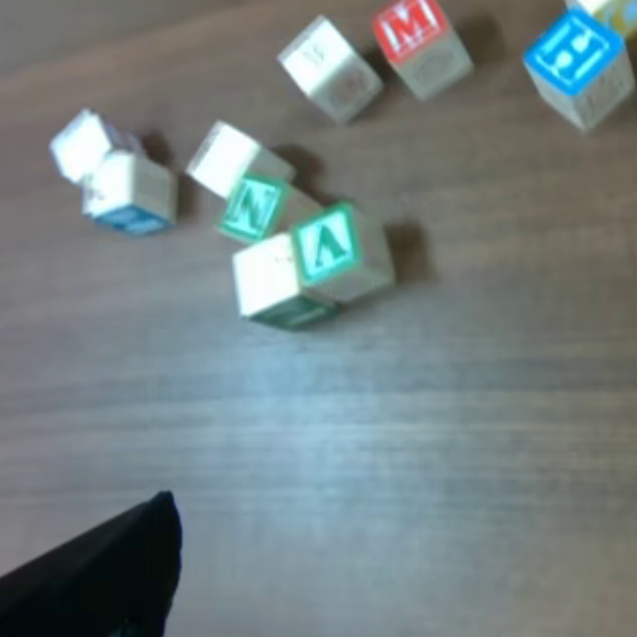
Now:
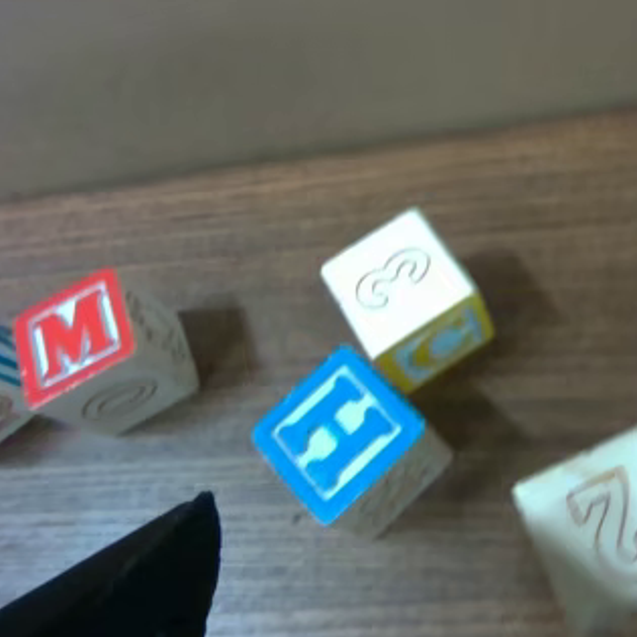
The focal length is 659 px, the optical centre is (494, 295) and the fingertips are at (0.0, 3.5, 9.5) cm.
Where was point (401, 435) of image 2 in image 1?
[609, 49]
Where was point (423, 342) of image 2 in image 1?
[618, 8]
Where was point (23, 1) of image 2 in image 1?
out of view
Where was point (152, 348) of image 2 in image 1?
[452, 33]
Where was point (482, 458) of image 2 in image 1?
out of view
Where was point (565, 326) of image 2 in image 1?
out of view
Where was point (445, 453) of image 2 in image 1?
[632, 79]
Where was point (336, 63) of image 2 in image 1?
out of view
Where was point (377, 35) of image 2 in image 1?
out of view
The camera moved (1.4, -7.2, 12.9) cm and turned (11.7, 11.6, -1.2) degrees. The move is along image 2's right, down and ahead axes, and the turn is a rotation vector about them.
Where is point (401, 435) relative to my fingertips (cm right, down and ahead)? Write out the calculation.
Same point in image 1: (609, 49)
Lens distortion: small
Without the rotation = (609, 49) rotated by (-11.7, -11.6, 1.2) degrees = (475, 197)
Shift in y = 197 − 435 = -238 px
Pixels from centre = 197 − 295 = -98 px
Depth = (focal length × move down − pixels from centre × move ahead) ÷ shift = (659 × (-7.2) − (-98) × 12.9) ÷ (-238) = (-4744.8 − (-1264.2)) ÷ (-238) = -3480.6 ÷ (-238) = 14.6 cm
Right of the camera = (x − centre x) × depth ÷ focal length = (401 − 494) × 14.6 ÷ 659 = -2.1 cm
Down from the camera = (y − centre y) × depth ÷ focal length = (435 − 295) × 14.6 ÷ 659 = 3.1 cm
Offset = (right, down, depth) − fingertips = (-2.1, 3.1, 14.6) − (0.0, 3.5, 9.5) = (-2.1, -0.4, 5.1) cm
Would the fingertips close on that exact spot? no
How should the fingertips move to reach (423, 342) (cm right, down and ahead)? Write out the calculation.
Same point in image 1: (618, 8)
Lens distortion: small
Without the rotation = (618, 8) rotated by (-11.7, -11.6, 1.2) degrees = (483, 162)
Shift in y = 162 − 342 = -180 px
Pixels from centre = 162 − 295 = -133 px
Depth = (focal length × move down − pixels from centre × move ahead) ÷ shift = (659 × (-7.2) − (-133) × 12.9) ÷ (-180) = (-4744.8 − (-1715.7)) ÷ (-180) = -3029.1 ÷ (-180) = 16.8 cm
Right of the camera = (x − centre x) × depth ÷ focal length = (423 − 494) × 16.8 ÷ 659 = -1.8 cm
Down from the camera = (y − centre y) × depth ÷ focal length = (342 − 295) × 16.8 ÷ 659 = 1.2 cm
Offset = (right, down, depth) − fingertips = (-1.8, 1.2, 16.8) − (0.0, 3.5, 9.5) = (-1.8, -2.3, 7.3) cm
Would the fingertips close on that exact spot? no
